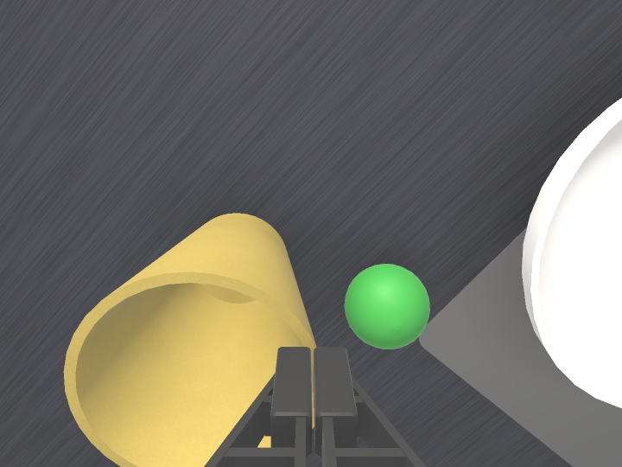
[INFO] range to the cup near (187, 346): 17.0 centimeters
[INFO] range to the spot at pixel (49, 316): 21.1 centimeters
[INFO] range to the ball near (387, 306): 17.7 centimeters
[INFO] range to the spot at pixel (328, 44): 17.9 centimeters
